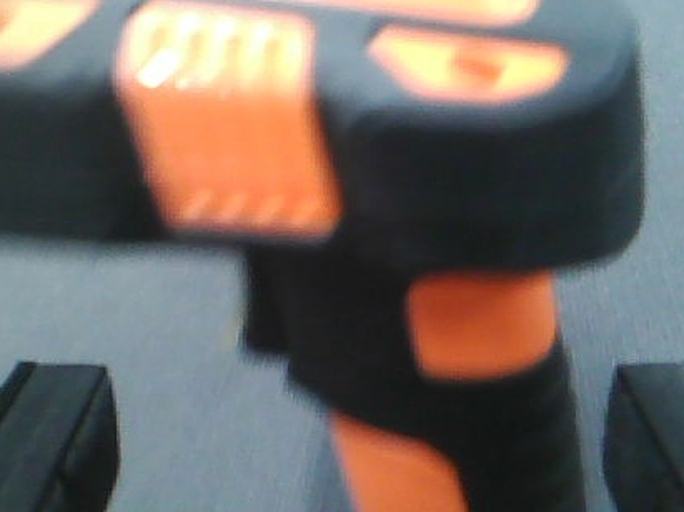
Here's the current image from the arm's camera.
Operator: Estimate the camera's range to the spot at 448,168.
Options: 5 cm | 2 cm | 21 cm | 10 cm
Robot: 10 cm
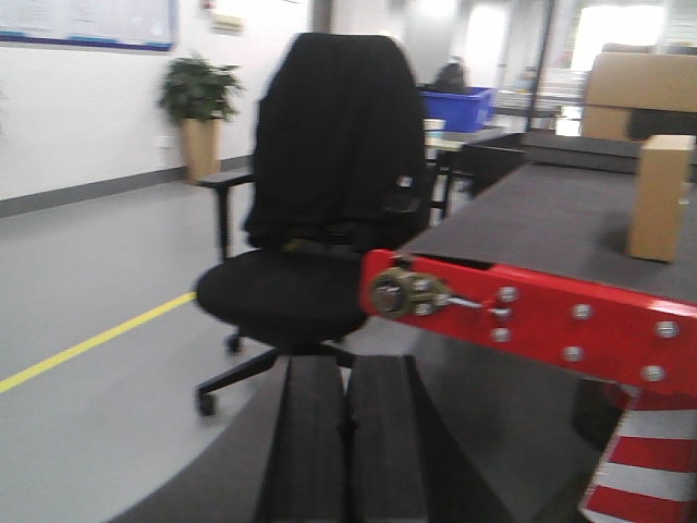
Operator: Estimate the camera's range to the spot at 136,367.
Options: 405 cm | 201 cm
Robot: 201 cm
